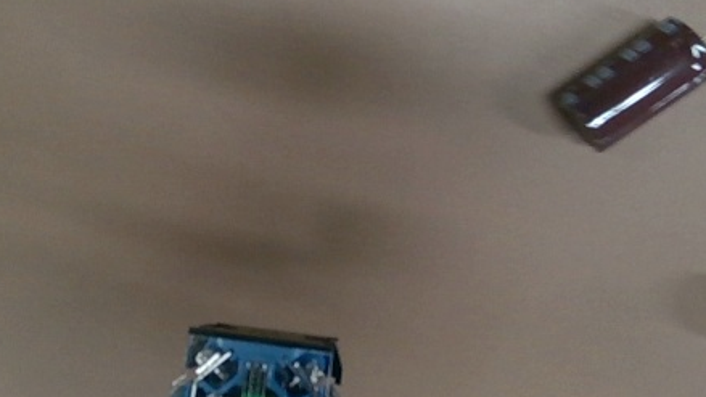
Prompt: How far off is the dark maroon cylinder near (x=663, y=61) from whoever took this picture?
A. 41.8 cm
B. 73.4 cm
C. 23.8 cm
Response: C. 23.8 cm

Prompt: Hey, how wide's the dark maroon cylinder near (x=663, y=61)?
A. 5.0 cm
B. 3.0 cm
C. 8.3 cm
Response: B. 3.0 cm

